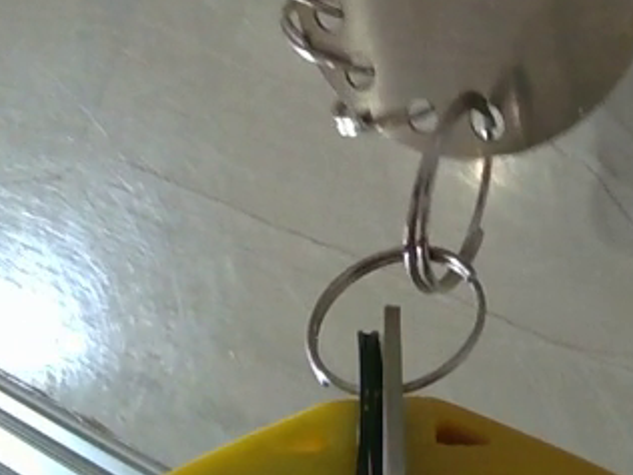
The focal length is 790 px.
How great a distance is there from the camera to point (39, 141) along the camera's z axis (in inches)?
7.01

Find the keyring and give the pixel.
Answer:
[421, 319]

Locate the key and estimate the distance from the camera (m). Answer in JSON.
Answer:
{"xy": [377, 367], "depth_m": 0.083}

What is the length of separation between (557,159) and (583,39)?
0.019m

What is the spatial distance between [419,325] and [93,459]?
0.137 m

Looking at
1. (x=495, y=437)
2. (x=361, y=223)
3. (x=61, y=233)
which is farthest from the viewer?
(x=61, y=233)

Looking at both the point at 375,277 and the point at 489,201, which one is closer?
the point at 489,201

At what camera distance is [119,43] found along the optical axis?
5.87 inches

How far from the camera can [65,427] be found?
9.50 inches

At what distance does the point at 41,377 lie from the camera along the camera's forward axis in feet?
0.767

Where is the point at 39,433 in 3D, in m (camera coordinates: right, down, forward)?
(-0.084, 0.059, 0.253)

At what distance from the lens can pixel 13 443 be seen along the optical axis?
268 millimetres

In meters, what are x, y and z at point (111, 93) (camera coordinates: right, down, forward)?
(-0.041, -0.029, 0.158)

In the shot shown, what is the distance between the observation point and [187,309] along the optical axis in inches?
7.10

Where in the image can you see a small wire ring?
(313,327)

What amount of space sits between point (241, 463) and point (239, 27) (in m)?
0.078

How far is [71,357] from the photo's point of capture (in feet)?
0.718

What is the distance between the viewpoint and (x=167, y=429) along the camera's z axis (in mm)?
211

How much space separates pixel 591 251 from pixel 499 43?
0.115 feet

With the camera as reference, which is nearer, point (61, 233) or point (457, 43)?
point (457, 43)
